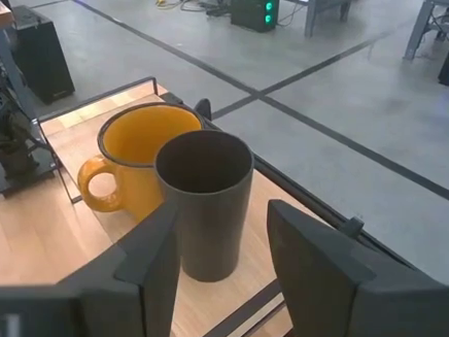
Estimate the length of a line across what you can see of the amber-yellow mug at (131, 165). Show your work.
Actual size ≈ 13.8 cm
Edges: (106, 212), (165, 103)
Size in the image = √((165 - 106)² + (212 - 103)²) = 124 px
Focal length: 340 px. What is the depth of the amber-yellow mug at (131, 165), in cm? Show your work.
Distance = focal length · actual size / size in the image = 340 · 13.8 / 124 = 37.8 cm
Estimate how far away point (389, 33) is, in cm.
312.1
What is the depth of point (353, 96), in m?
2.346
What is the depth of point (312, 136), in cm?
203.5
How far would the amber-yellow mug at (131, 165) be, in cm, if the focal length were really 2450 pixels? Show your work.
Distance = focal length · actual size / size in the image = 2450 · 13.8 / 124 = 272.7 cm
